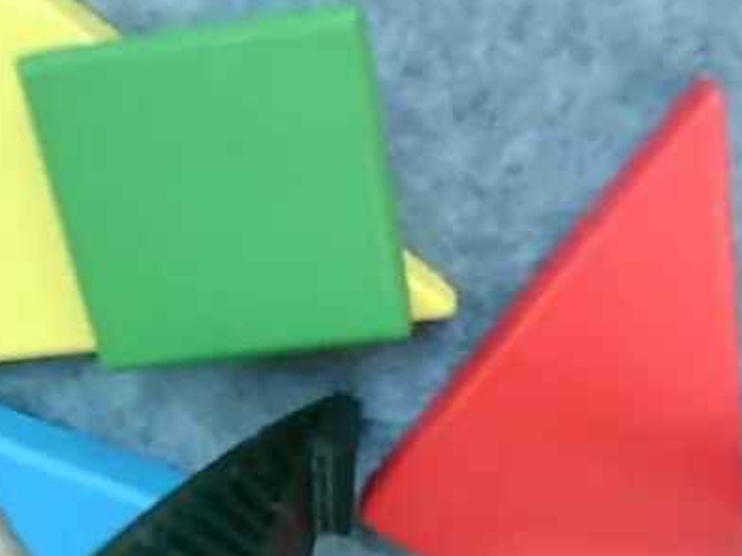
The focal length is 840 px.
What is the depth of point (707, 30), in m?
0.092
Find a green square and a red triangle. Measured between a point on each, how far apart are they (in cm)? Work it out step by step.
Green square: at (216, 153), depth ≈ 8.2 cm
Red triangle: at (571, 476), depth ≈ 10.2 cm
Offset in the image plane ≈ 5.3 cm
Depth offset = 10.2 - 8.2 = 2.0 cm
Total distance = √(offset in the image plane² + depth offset²) = √(5.3² + 2.0²) = 5.7 cm
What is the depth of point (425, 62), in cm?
9.4
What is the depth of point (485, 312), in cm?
10.4
